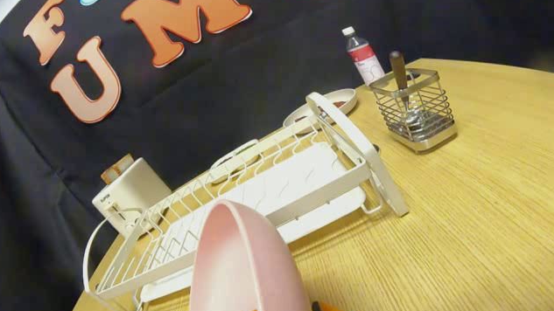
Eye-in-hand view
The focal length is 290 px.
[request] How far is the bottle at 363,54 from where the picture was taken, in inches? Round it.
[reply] 25 inches.
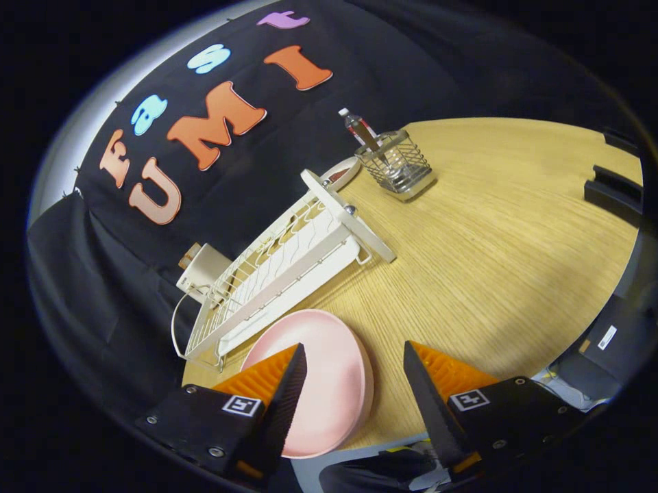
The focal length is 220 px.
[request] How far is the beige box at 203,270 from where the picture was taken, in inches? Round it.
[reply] 24 inches.
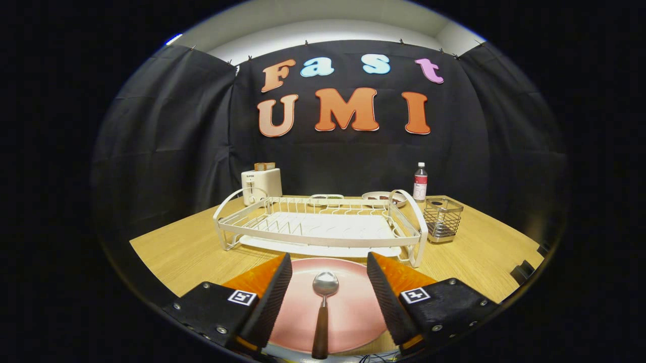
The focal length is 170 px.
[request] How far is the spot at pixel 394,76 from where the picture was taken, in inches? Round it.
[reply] 28 inches.
